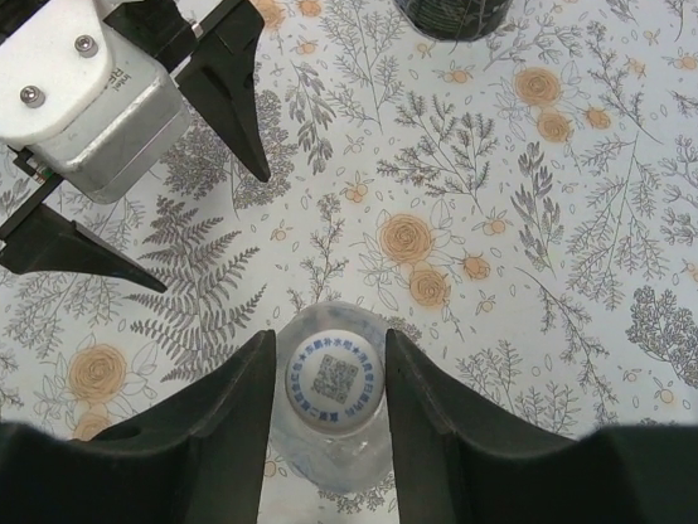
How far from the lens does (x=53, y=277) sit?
351 millimetres

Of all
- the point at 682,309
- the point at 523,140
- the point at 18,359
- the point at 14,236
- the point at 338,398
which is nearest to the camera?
the point at 338,398

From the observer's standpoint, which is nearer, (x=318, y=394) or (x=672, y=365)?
(x=318, y=394)

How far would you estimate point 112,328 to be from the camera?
341 millimetres

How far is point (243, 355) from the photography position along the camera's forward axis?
0.119m

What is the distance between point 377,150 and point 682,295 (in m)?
0.251

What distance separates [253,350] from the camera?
121mm

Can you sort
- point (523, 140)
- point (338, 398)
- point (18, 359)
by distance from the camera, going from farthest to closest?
point (523, 140)
point (18, 359)
point (338, 398)

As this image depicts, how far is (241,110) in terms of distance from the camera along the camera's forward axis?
24.9 cm

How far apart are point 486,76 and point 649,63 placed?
145mm

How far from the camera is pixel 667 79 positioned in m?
0.434

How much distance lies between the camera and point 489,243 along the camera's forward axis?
1.228 ft

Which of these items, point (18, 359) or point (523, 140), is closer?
point (18, 359)

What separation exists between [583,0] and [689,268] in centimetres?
26.1

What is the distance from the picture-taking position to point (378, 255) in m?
0.367

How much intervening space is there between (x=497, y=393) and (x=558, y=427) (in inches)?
1.81

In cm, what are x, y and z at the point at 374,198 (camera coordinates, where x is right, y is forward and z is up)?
(1.9, 38.3, 4.9)

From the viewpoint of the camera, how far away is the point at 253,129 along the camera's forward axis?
26.2 cm

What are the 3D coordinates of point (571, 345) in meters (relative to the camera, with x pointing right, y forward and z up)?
(0.157, 0.350, -0.059)

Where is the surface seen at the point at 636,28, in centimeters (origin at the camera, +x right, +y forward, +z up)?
(25.6, 45.2, 20.8)

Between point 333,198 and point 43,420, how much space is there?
25.4 centimetres

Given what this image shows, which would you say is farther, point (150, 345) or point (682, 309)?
point (682, 309)

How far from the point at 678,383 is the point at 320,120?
327mm
